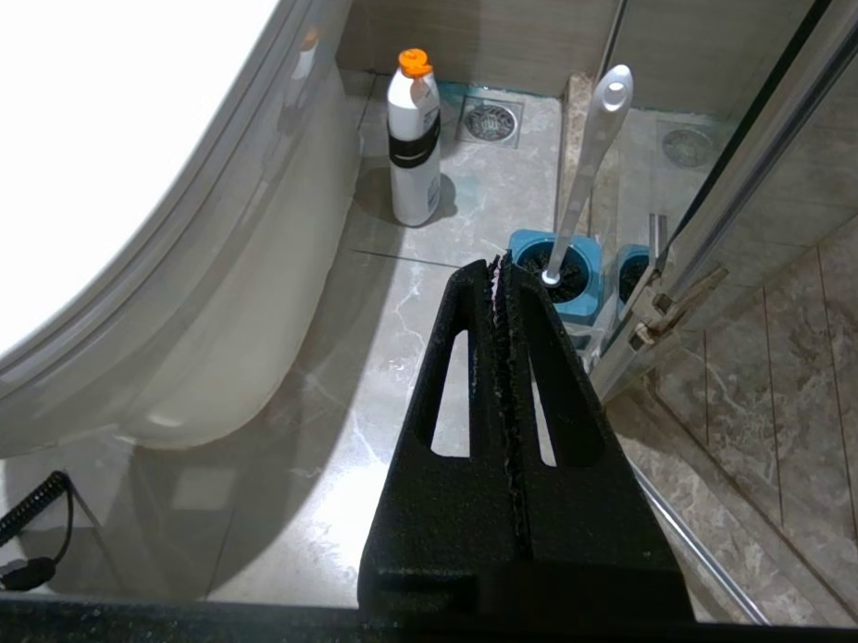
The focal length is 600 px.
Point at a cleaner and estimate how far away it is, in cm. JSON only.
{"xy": [416, 126], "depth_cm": 66.6}
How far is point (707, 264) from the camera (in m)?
0.376
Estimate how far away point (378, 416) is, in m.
0.707
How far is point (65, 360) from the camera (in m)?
0.338
